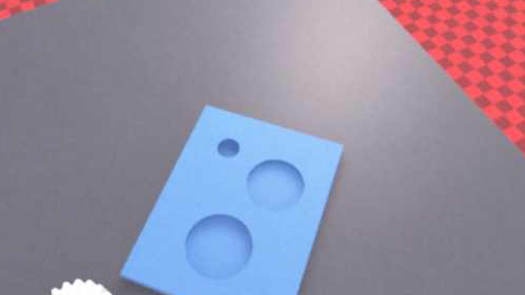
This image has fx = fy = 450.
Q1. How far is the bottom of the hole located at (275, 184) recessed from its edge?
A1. 6 mm

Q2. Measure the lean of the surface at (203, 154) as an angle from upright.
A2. 90 deg

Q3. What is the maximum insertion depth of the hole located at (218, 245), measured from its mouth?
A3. 7 mm

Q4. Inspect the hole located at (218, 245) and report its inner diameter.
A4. 51 mm

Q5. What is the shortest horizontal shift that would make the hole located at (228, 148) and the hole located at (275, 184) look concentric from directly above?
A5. 51 mm

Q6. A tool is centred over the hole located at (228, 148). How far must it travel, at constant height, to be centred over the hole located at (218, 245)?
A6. 85 mm

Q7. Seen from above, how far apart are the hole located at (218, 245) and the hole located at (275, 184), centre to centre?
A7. 66 mm

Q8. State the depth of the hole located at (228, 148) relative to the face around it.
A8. 8 mm

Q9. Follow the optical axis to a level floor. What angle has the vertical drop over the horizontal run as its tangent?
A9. 59 deg

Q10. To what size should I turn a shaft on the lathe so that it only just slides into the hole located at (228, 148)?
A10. 19 mm

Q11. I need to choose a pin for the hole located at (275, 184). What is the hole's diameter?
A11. 46 mm

